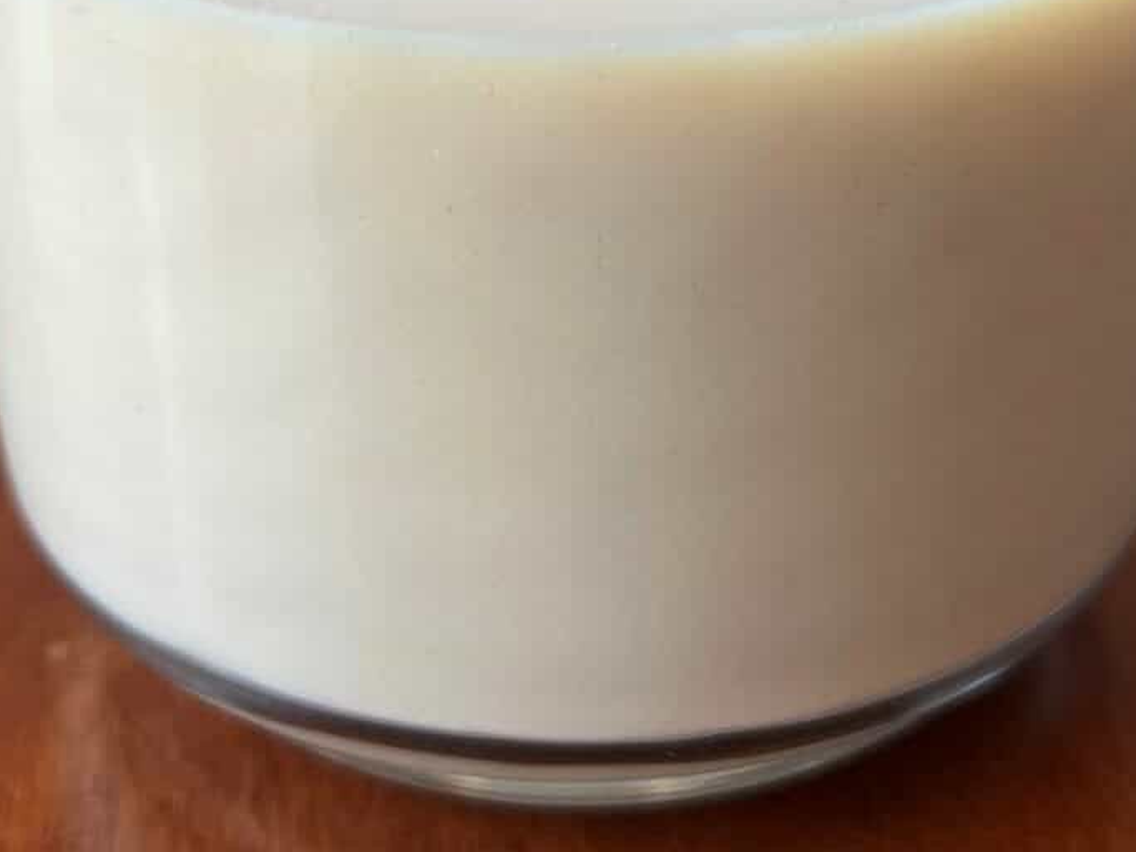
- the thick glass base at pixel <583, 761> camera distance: 240 mm
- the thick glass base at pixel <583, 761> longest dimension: 60 mm
